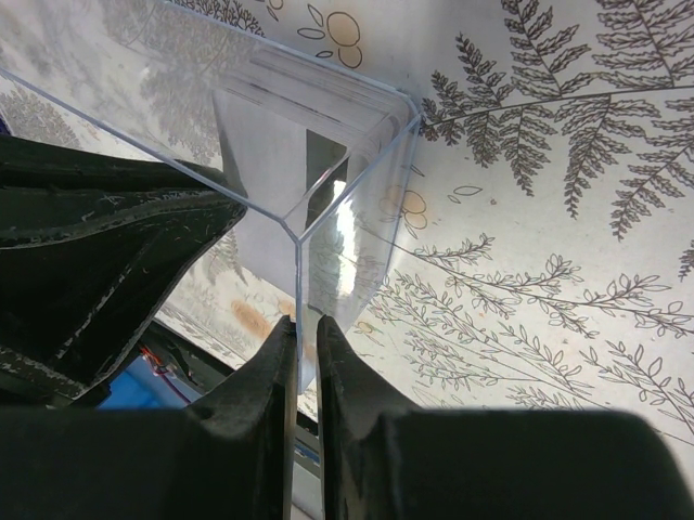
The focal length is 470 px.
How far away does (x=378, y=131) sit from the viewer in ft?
0.425

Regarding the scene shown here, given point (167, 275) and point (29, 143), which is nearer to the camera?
point (29, 143)

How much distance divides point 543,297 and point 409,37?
9.3 cm

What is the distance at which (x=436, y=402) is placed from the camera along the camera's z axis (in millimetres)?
251

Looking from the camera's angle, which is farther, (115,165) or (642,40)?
(115,165)

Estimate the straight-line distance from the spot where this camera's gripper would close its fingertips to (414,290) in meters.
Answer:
0.064

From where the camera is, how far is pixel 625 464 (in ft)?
0.106

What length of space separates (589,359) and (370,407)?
0.393ft

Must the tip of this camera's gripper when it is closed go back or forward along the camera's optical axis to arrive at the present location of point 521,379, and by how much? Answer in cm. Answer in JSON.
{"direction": "forward", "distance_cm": 4.8}

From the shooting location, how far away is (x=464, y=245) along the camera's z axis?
0.164m

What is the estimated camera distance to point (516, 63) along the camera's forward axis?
11.6cm

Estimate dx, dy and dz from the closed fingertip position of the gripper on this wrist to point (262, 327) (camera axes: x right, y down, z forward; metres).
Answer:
(-0.046, 0.027, 0.173)

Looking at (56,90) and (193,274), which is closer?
(56,90)

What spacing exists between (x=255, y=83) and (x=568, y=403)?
0.167m

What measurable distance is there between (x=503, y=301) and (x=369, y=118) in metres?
0.085

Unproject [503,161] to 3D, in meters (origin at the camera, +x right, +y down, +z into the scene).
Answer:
(0.043, -0.027, 0.135)

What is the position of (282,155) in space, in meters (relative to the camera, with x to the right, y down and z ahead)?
(-0.019, -0.031, 0.137)

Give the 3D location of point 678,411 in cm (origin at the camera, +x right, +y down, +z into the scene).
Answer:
(10.8, 5.0, 16.1)

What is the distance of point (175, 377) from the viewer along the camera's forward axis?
591mm

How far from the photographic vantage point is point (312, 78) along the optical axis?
14.2 cm

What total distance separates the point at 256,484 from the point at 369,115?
104 mm

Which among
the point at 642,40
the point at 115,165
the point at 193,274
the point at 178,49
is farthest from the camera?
the point at 193,274

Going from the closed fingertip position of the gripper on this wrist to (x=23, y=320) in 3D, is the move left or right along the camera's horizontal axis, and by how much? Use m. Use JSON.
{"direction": "left", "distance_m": 0.071}

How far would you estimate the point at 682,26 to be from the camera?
9.5 centimetres

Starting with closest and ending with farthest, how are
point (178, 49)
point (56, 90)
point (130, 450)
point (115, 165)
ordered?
point (130, 450) → point (115, 165) → point (178, 49) → point (56, 90)

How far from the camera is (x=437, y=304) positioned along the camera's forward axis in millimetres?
195

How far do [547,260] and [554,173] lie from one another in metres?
0.032
